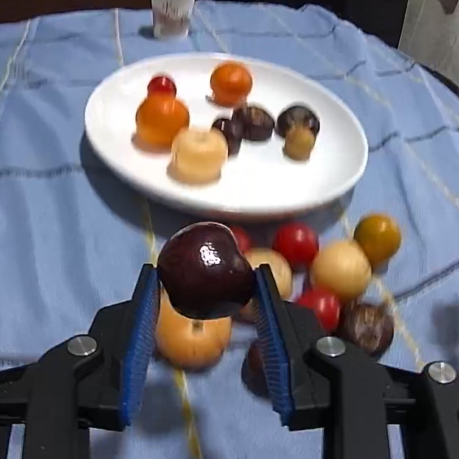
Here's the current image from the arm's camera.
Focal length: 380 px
Q: From the camera, how far is the paper cup, in cm? No need to be exact. Write numbers in words.
A: Fifty centimetres
Q: The dark purple fruit — how wide is it in reality, in cm? No need to be exact. Write numbers in words.
A: Three centimetres
Q: Which is more close to camera, the dark purple fruit or the white plate?
A: The dark purple fruit
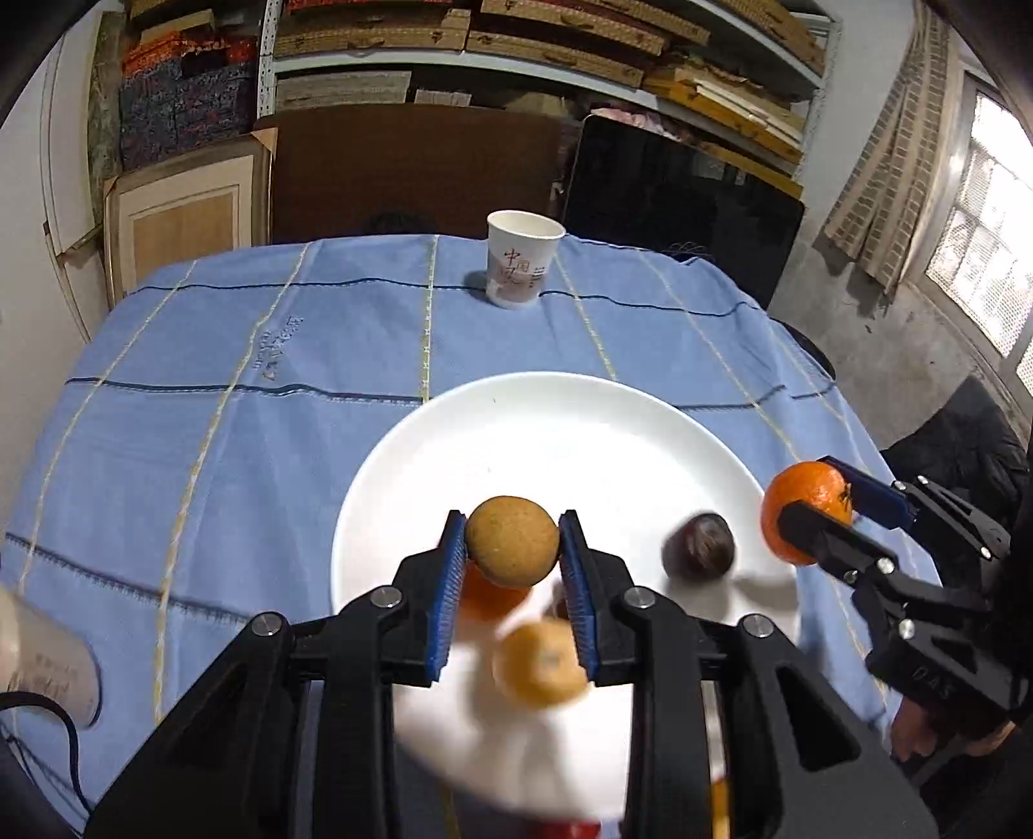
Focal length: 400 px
Q: From the camera, how far is the white paper cup, in cm? No need to be exact. Write numbers in words.
A: Thirty-four centimetres
Q: The small tan round fruit near (512, 541) — how wide is it in reality, in cm? No need to be exact. Write numbers in words.
A: Three centimetres
Q: Which is more close to camera, the small tan round fruit near (512, 541) or the dark round fruit near (699, 545)?
A: The small tan round fruit
